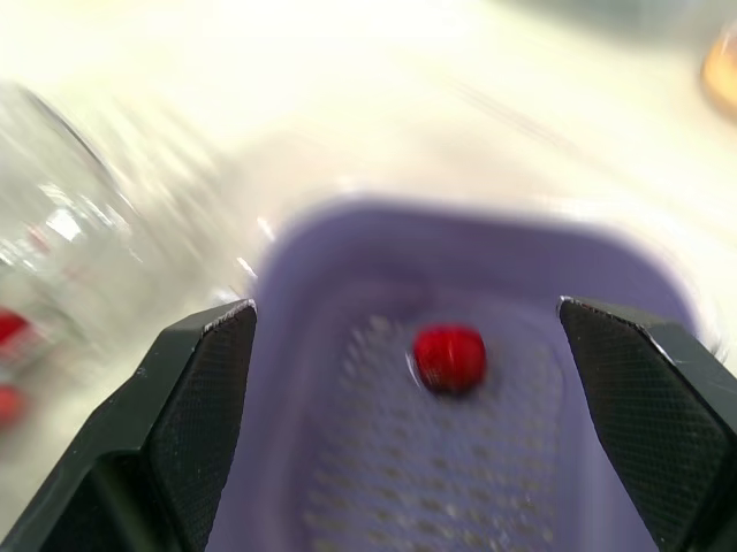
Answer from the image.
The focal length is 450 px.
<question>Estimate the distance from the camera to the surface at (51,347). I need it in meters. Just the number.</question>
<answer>0.228</answer>
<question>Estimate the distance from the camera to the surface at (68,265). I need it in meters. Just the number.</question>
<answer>0.253</answer>
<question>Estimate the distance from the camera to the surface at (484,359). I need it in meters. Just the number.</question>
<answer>0.183</answer>
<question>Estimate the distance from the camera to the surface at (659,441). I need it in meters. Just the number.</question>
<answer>0.067</answer>
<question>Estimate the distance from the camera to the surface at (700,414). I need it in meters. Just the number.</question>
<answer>0.059</answer>
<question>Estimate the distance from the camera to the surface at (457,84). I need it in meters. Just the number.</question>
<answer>0.293</answer>
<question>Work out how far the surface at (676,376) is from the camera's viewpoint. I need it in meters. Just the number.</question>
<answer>0.064</answer>
